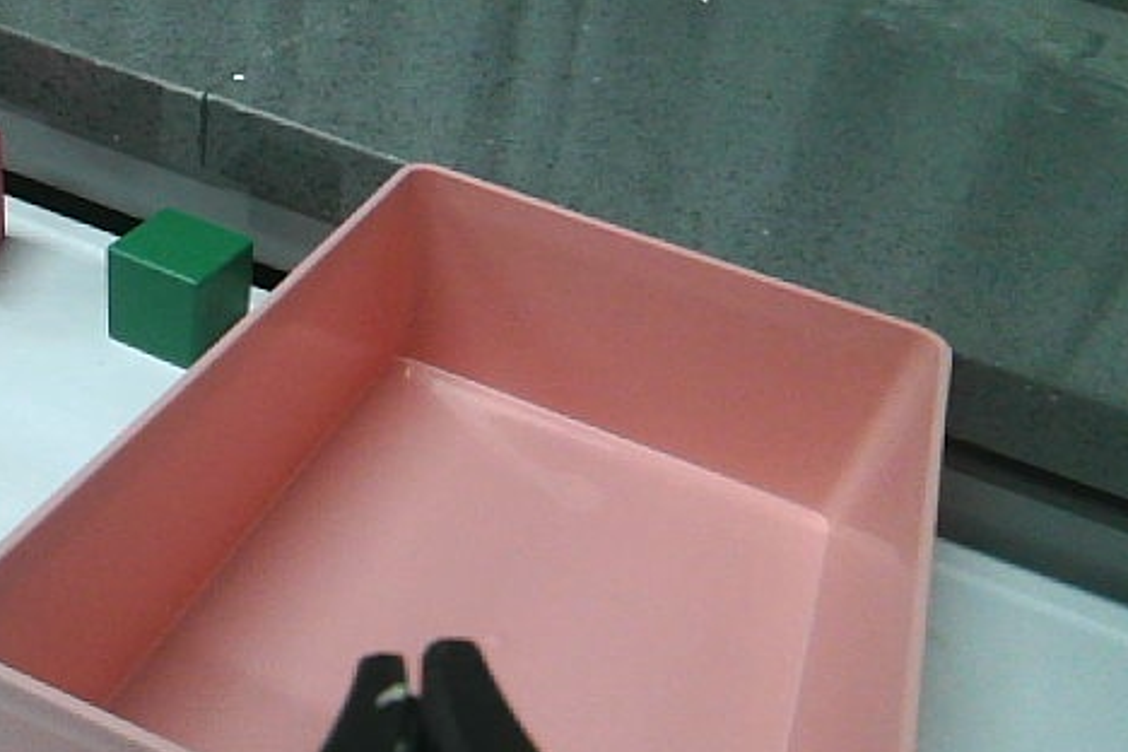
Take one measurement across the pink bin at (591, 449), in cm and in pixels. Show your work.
True size ≈ 25.7 cm
Edge pixels: (34, 514), (921, 629)
Size in the image = √((921 − 34)² + (629 − 514)²) = 894 px
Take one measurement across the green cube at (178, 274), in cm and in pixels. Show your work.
True size ≈ 6.6 cm
Edge pixels: (150, 352), (199, 221)
Size in the image = √((199 − 150)² + (352 − 221)²) = 140 px
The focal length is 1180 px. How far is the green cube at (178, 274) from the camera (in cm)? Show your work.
Distance from the camera = focal length × true size ÷ size in the image = 1180 × 6.6 ÷ 140 = 55.6 cm
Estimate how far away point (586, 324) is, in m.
0.534
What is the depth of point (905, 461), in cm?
44.7
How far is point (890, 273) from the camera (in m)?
0.539
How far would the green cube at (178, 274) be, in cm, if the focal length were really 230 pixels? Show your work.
Distance from the camera = focal length × true size ÷ size in the image = 230 × 6.6 ÷ 140 = 10.8 cm
